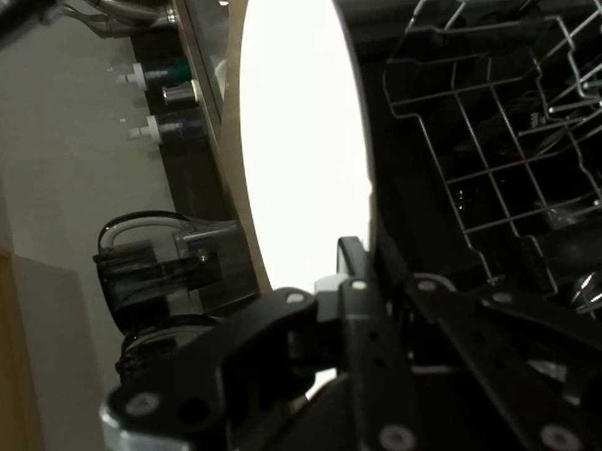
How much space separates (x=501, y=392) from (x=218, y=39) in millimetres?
913

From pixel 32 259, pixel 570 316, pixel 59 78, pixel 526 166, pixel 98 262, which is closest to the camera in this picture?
pixel 570 316

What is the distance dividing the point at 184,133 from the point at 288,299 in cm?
90.2

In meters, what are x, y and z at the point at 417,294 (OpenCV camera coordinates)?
(0.033, 0.019, 0.130)

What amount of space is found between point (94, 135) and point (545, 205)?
88.5cm

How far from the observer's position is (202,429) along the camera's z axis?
8.5cm

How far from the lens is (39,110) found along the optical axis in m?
0.983

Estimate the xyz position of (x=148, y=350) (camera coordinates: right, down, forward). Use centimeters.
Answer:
(-24.7, 20.2, 73.5)

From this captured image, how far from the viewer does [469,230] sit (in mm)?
483

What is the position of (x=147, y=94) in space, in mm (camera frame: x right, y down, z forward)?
(-340, -290, 1007)

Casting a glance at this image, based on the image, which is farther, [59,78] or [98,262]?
[59,78]

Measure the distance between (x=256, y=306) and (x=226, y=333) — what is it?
0.58 inches

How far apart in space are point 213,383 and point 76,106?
1072 mm

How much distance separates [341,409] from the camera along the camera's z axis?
0.085 m

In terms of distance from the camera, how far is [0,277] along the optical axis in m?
0.864

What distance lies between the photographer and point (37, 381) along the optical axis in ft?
2.793

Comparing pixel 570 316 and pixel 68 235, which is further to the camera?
pixel 68 235

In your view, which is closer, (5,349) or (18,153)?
(5,349)

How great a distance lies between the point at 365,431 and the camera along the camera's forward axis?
70 millimetres

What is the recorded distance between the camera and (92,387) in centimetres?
86.9

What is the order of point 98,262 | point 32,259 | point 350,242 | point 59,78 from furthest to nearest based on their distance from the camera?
point 59,78 > point 32,259 > point 98,262 > point 350,242

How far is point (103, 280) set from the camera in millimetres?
757
